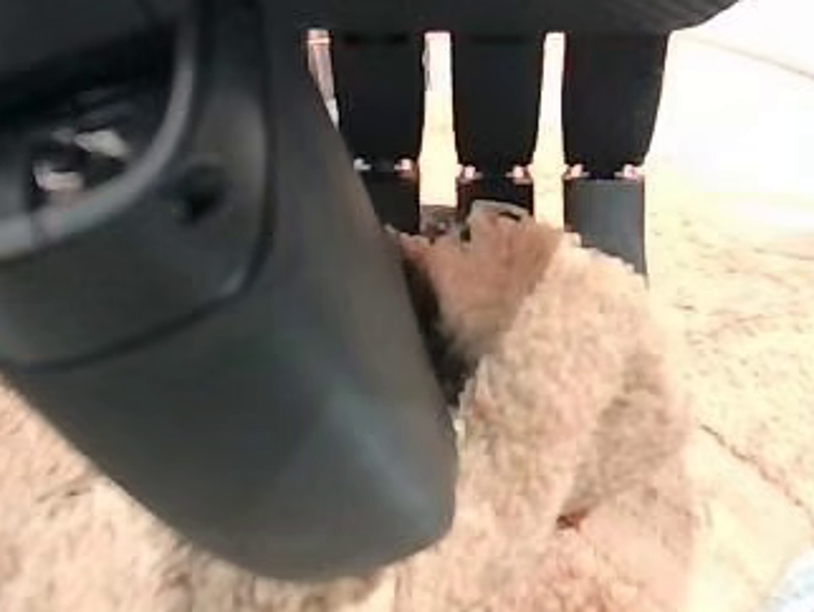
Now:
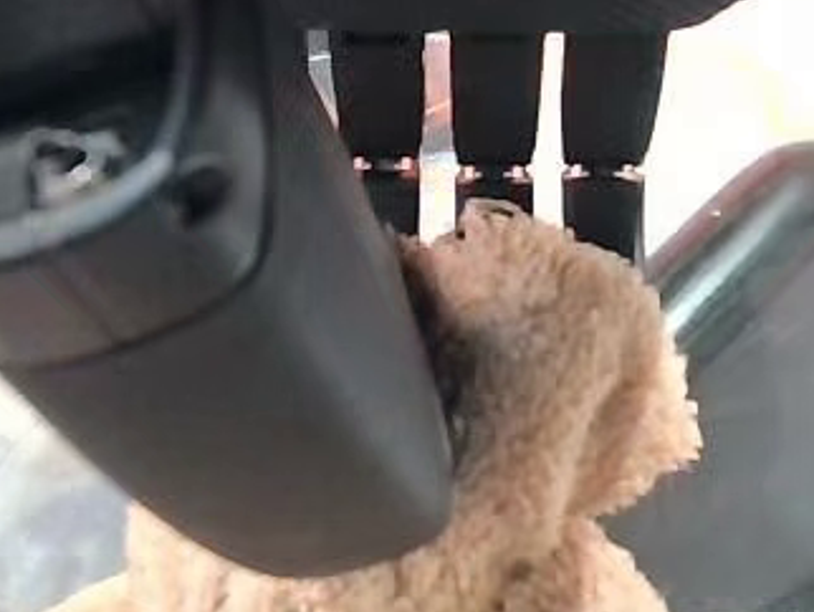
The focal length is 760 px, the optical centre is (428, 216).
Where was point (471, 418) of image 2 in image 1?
moved
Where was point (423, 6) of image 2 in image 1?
on the gripper
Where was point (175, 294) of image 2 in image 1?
on the gripper
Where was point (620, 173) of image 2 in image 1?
on the gripper
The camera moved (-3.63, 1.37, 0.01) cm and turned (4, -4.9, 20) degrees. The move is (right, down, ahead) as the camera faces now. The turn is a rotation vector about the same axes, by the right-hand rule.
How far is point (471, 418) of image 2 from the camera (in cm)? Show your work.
Same point in image 1: it moved, so can't triangulate
Depth ≈ 8.6 cm
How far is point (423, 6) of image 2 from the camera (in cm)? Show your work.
Same point in image 1: it moves with the camera, so can't triangulate
Depth ≈ 7.4 cm
